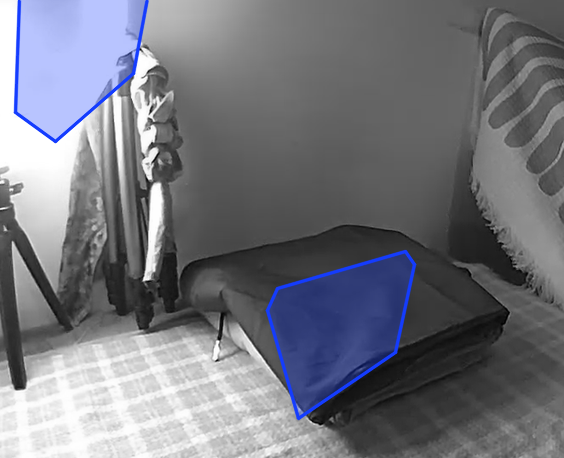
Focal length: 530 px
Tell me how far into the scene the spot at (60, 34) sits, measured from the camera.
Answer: 48.7 centimeters
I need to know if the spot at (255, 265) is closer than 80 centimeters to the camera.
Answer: Yes
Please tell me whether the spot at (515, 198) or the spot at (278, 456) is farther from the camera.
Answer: The spot at (515, 198)
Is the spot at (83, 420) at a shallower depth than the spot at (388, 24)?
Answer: Yes
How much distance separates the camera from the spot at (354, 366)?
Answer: 38.5 centimeters
